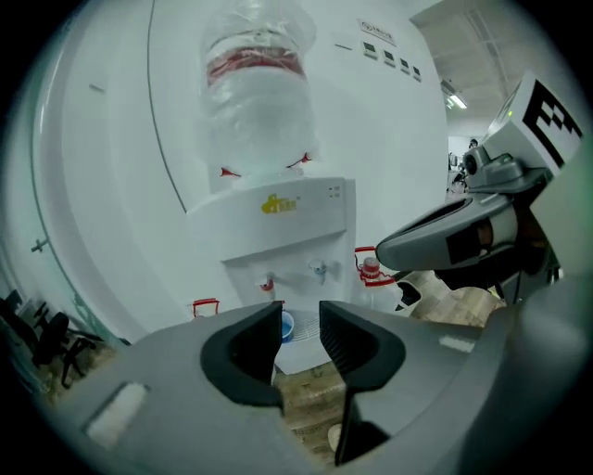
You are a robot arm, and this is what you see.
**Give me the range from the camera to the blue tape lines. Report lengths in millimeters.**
I don't see any blue tape lines in this image.

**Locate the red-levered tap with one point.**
(269,283)

